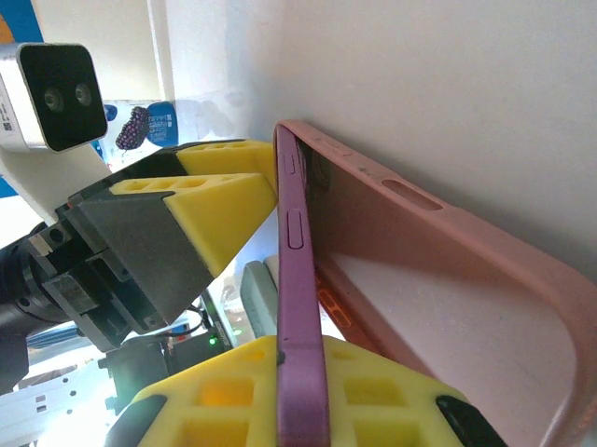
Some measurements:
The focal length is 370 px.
Along the camera's viewing axis, the surface at x=525, y=65 is 8 centimeters out.
The z-distance from the camera to the surface at x=544, y=115 is 8 centimeters.
The distance from the surface at x=111, y=377 to the surface at x=591, y=147 is 49 centimeters.
Looking through the camera, the surface at x=437, y=383 is about 7 centimeters away.
The distance from the camera to the surface at x=27, y=141 is 15 centimeters.
From the lens, the surface at x=67, y=414 is about 41 centimeters away.
Checking the surface at x=591, y=147 against the surface at x=111, y=377, the one with less depth is the surface at x=591, y=147.
